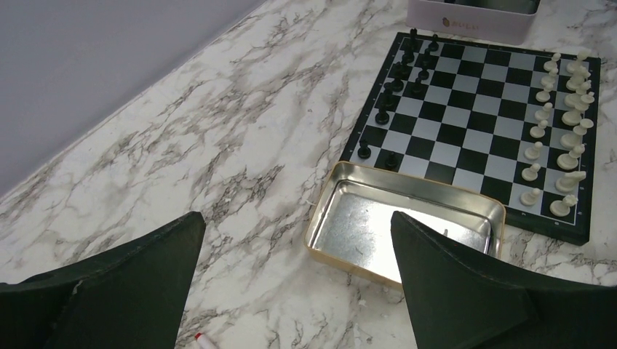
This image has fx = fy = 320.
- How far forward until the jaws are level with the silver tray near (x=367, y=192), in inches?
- Something like 6.4in.
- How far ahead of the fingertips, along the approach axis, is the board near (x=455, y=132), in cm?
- 22.7cm ahead.
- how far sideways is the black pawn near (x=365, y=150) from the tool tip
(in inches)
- Best guess: 3.2in to the right.
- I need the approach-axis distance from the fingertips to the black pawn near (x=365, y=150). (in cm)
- 21.2cm along the approach axis.
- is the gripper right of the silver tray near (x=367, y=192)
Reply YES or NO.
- NO.
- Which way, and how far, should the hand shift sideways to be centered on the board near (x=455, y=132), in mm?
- 197mm to the right to line up with the board near (x=455, y=132).
